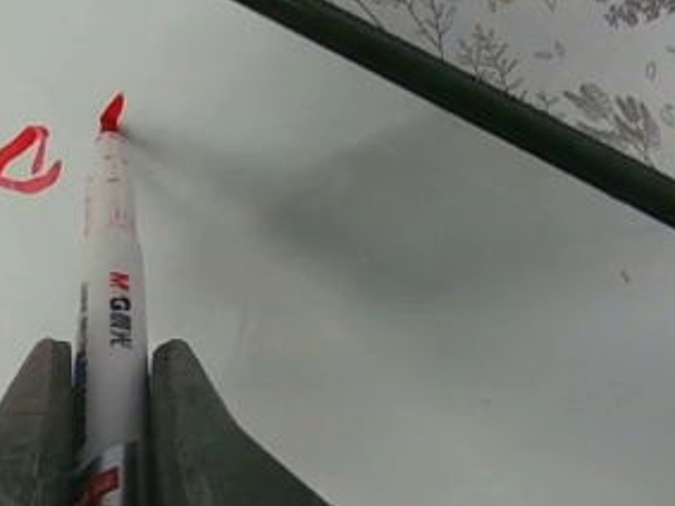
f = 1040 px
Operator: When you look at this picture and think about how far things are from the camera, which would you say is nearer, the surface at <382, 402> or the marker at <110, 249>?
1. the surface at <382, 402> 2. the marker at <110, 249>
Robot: 2. the marker at <110, 249>
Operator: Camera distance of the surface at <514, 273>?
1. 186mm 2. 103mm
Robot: 1. 186mm
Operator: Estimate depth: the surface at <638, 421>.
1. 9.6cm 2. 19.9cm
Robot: 2. 19.9cm
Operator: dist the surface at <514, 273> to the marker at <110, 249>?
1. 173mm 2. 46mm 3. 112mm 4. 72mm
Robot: 4. 72mm
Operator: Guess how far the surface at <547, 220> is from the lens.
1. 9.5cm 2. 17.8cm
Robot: 2. 17.8cm
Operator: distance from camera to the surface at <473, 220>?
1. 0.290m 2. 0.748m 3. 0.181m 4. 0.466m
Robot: 3. 0.181m
